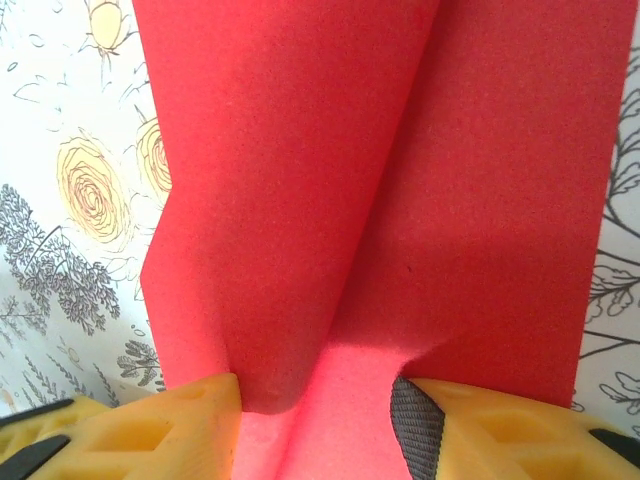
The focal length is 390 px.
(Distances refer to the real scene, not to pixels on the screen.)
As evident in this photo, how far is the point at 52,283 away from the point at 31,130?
6.5 cm

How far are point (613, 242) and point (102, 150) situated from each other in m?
0.127

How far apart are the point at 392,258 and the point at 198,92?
53mm

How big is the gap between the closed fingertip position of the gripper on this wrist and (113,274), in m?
0.089

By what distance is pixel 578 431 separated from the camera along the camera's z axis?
0.062 meters

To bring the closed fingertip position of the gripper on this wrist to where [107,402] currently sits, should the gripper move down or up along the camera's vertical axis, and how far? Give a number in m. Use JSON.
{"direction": "down", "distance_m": 0.038}

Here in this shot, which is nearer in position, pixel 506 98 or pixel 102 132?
pixel 506 98

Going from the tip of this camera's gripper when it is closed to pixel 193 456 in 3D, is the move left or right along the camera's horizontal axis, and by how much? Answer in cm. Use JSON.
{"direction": "left", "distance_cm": 2.2}

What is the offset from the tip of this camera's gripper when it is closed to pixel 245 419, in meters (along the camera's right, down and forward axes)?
(-0.020, 0.009, 0.003)

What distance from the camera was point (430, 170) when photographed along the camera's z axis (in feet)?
0.216

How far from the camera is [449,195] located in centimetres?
6.6

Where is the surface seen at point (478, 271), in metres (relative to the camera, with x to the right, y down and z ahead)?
(0.028, 0.006, 0.069)

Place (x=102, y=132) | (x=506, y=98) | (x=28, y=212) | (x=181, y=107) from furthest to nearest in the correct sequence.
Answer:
(x=28, y=212) → (x=102, y=132) → (x=181, y=107) → (x=506, y=98)

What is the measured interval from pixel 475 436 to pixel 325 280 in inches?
1.47

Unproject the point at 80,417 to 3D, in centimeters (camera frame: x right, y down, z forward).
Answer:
(-9.2, 6.7, 14.6)

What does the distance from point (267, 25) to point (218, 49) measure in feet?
0.044

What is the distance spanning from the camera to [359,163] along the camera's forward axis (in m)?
0.068

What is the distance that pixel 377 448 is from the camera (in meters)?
0.094

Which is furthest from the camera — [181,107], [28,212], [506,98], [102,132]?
[28,212]

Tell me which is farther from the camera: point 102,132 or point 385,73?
point 102,132

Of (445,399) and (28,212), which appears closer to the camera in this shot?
(445,399)

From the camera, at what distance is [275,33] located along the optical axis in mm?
67

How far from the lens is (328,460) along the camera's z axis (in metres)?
0.104

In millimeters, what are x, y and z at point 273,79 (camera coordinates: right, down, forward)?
(-9, -28, 68)

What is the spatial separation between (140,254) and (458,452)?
4.13 inches

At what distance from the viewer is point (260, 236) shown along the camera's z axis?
0.076 meters

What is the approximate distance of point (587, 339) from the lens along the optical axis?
0.067 metres
